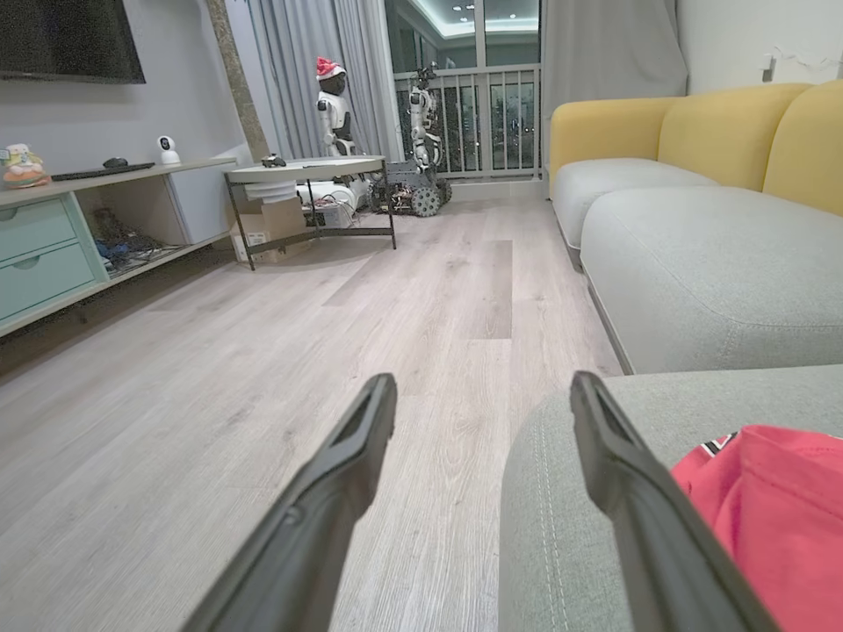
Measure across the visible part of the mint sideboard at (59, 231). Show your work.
Real size ~ 36.7 cm
Edge pixels: (39, 187), (88, 296)
Size in pixels = sqrt((88 - 39)**2 + (296 - 187)**2) = 120 px
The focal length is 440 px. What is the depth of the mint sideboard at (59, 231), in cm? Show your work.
Depth = focal length * real size / size in pixels = 440 * 36.7 / 120 = 134.6 cm
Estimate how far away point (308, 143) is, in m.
3.451
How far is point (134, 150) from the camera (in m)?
2.058
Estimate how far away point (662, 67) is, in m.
3.026
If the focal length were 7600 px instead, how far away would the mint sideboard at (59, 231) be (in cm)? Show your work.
Depth = focal length * real size / size in pixels = 7600 * 36.7 / 120 = 2324.3 cm
